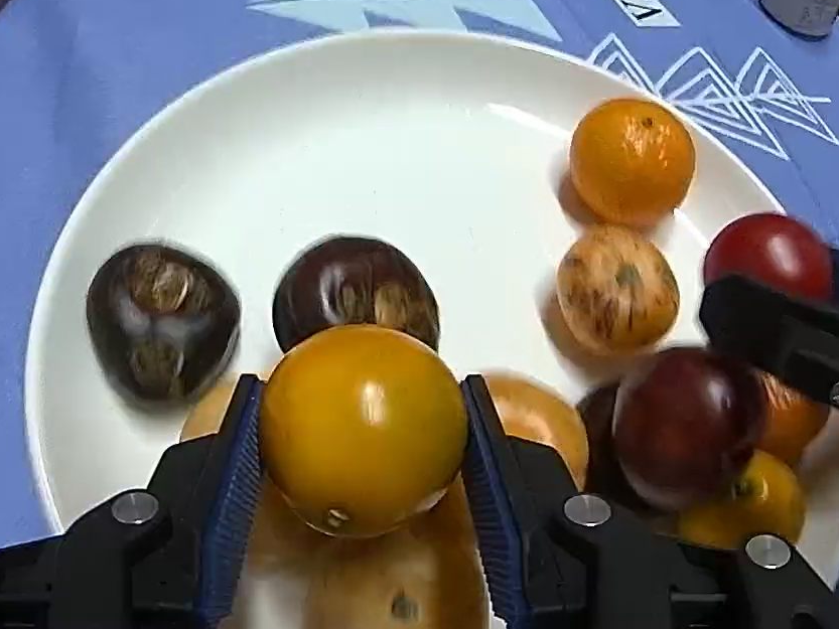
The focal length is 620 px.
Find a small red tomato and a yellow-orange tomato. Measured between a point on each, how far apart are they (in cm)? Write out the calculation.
Small red tomato: pixel (772, 247), depth ≈ 11.5 cm
Yellow-orange tomato: pixel (363, 420), depth ≈ 9.5 cm
Offset in the image plane ≈ 9.4 cm
Depth offset = 11.5 − 9.5 = 2.0 cm
Distance = √(offset in the image plane² + depth offset²) = √(9.4² + 2.0²) = 9.6 cm
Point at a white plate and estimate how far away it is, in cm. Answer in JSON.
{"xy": [430, 143], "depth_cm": 23.7}
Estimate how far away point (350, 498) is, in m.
0.093
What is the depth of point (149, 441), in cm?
15.8
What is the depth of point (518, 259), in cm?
21.2
